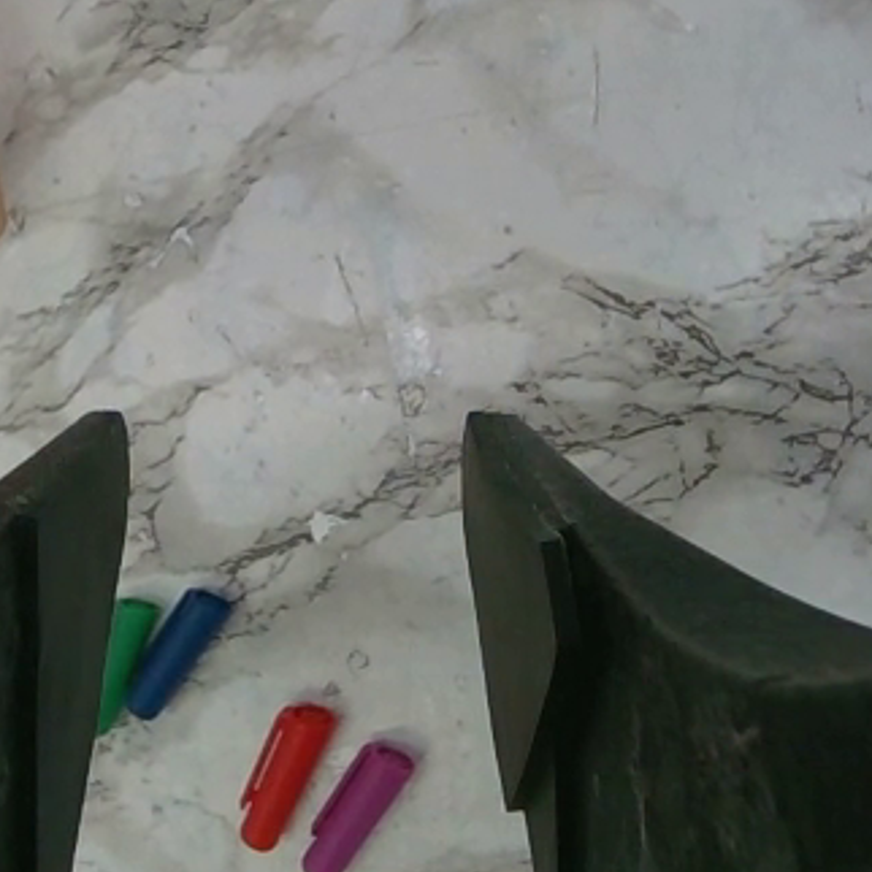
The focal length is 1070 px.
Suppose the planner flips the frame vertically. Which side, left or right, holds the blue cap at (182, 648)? left
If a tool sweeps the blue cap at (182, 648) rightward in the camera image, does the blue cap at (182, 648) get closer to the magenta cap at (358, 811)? yes
